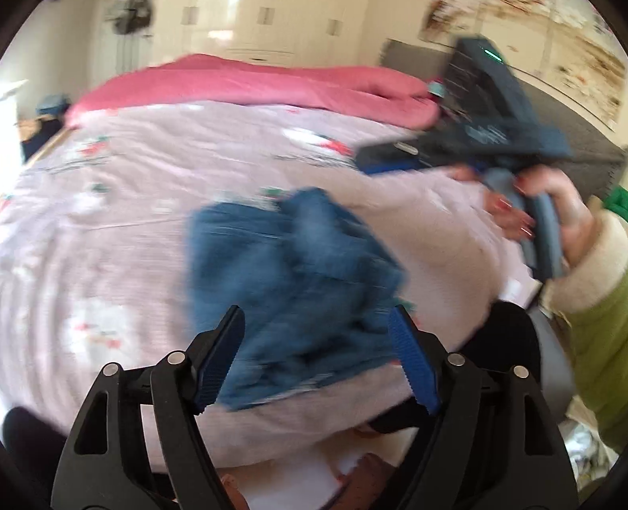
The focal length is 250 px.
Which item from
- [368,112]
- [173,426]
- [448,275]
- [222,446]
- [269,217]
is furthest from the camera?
[368,112]

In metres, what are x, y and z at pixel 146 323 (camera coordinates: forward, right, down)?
(0.171, -0.145, 0.061)

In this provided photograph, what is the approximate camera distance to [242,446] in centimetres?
14.8

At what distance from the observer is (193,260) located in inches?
7.69

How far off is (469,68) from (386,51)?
2349mm

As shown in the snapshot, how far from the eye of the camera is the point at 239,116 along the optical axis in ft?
1.794

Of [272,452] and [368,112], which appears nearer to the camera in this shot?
[272,452]

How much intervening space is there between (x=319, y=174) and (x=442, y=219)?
221 millimetres

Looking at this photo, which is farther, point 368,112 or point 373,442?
point 368,112

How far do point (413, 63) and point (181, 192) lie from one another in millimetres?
2096

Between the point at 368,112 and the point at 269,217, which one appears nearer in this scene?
the point at 269,217

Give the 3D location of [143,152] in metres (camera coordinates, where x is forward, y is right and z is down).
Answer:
(0.359, -0.330, -0.195)

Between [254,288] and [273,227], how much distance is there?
0.228 feet

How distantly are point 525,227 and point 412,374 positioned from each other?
0.588ft

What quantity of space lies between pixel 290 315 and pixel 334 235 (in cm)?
7.2

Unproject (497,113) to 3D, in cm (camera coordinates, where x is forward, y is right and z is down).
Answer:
(13.1, 14.9, -11.4)

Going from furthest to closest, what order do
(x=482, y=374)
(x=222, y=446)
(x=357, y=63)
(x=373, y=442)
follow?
(x=357, y=63) → (x=373, y=442) → (x=222, y=446) → (x=482, y=374)

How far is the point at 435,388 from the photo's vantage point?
63 mm

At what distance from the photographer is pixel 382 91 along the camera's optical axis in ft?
3.251

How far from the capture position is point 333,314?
175mm

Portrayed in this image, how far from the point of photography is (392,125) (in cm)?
87.9

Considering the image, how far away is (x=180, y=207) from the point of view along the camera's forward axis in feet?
0.932

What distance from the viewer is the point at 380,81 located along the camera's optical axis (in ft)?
3.130
